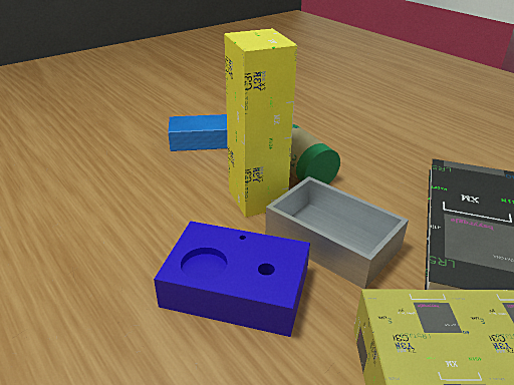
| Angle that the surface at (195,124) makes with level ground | 0 deg |
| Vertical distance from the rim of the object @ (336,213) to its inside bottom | 0.027 metres |
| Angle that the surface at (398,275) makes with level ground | 0 deg |
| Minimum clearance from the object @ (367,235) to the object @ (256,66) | 0.009 metres |
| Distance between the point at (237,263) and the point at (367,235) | 0.131 metres |
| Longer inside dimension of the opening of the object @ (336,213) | 0.092 metres |
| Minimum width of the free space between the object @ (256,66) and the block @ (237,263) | 0.052 metres |
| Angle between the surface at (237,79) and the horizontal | 90 deg |
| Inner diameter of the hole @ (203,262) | 0.034 metres |
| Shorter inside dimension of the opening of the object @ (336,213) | 0.055 metres |
